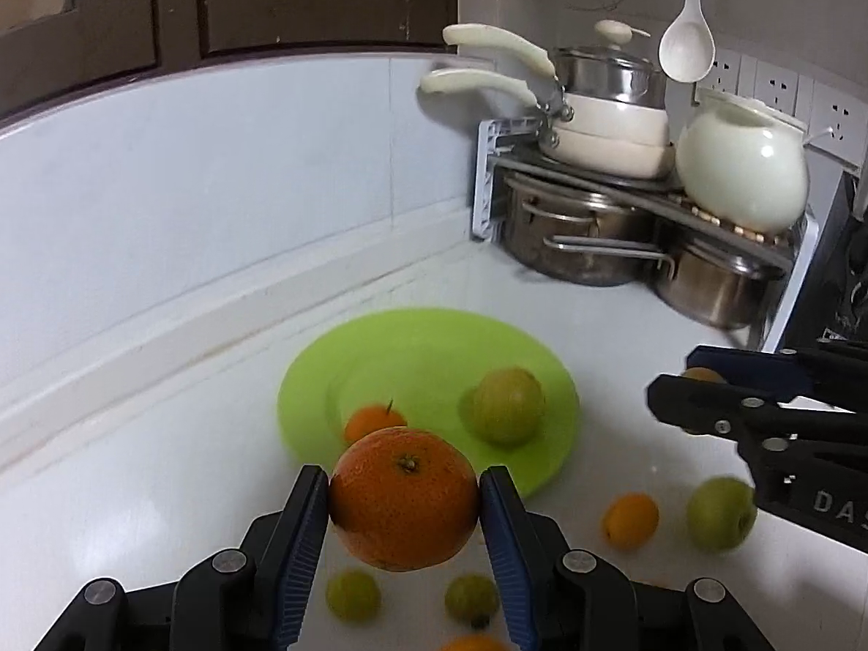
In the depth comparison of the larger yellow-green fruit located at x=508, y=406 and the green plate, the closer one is the larger yellow-green fruit.
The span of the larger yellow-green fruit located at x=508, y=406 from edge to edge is 52 millimetres.
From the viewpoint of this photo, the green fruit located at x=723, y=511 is 206 millimetres away.
